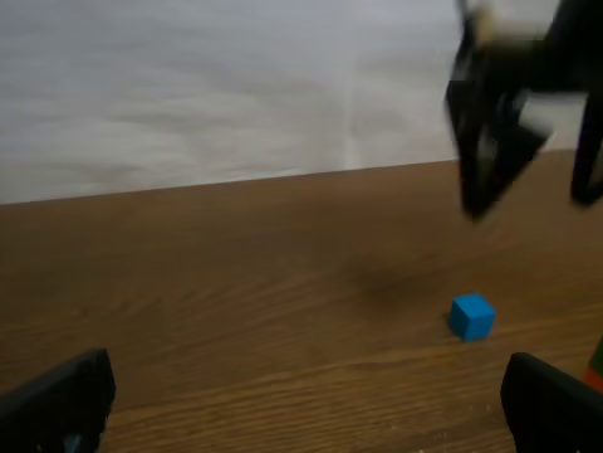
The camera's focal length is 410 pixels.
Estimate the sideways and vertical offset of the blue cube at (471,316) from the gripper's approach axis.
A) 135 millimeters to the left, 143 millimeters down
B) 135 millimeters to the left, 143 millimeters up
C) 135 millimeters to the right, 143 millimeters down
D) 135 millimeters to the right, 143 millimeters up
C
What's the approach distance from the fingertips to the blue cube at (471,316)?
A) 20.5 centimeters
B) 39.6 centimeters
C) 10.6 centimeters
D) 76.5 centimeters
A
